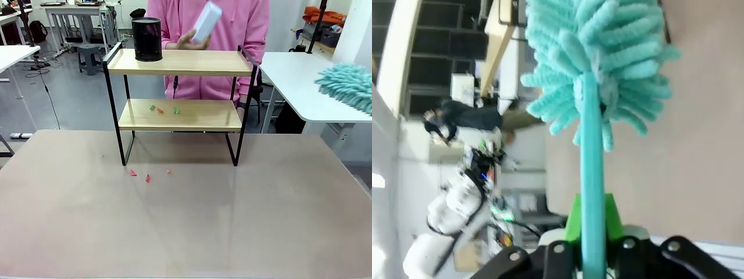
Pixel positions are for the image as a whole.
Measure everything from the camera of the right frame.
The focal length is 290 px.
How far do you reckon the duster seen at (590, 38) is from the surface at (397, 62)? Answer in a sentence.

The segment joining the duster seen at (590, 38) and the surface at (397, 62) has a length of 6.105 m.

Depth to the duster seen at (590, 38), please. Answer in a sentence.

Measured from the camera, the duster seen at (590, 38) is 0.140 m away.

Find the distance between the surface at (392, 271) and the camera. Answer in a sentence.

From where the picture was taken, the surface at (392, 271) is about 4.425 m away.

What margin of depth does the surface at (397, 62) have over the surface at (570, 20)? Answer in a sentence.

Along the optical axis, the surface at (397, 62) is offset behind the surface at (570, 20) by 4.942 m.

